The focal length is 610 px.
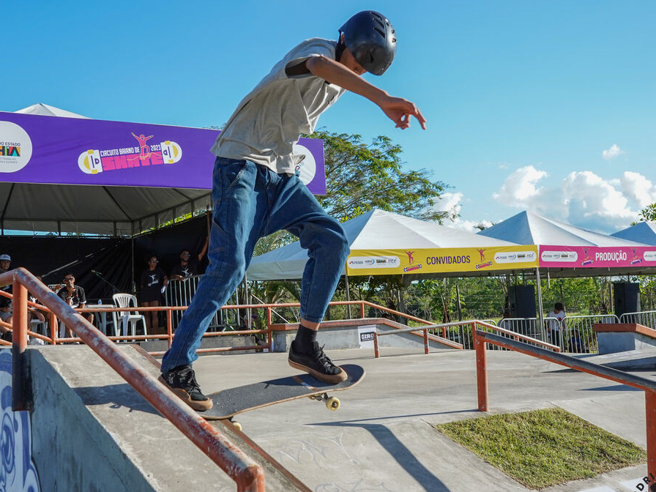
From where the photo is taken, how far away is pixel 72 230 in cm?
1634

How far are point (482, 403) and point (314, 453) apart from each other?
1.67 m

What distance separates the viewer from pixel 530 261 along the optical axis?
15394 mm

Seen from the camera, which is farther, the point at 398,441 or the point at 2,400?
the point at 398,441

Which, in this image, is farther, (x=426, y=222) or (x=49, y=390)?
(x=426, y=222)

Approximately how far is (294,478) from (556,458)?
2.08 m

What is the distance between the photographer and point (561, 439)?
168 inches

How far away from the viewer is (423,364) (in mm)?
8766

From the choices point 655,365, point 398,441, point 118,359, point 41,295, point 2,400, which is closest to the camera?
point 118,359

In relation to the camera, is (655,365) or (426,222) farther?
(426,222)

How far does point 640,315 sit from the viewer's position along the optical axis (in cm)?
1645

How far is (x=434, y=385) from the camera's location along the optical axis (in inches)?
245

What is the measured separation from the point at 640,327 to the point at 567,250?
26.4 ft

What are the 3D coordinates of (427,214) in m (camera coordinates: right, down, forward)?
(4.69, -1.52, 29.43)

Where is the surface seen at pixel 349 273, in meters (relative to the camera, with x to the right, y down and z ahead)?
(0.45, 0.59, 13.16)

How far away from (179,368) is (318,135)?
972 inches

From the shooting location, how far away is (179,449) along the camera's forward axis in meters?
2.28

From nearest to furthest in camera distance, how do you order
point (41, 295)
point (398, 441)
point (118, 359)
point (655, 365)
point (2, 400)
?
point (118, 359) → point (41, 295) → point (2, 400) → point (398, 441) → point (655, 365)

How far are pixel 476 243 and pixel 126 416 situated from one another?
13.5 m

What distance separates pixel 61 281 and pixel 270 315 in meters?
6.39

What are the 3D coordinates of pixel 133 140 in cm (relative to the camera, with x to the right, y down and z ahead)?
(-345, -187, 1053)

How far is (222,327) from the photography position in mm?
12333

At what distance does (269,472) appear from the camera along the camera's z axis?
265 centimetres
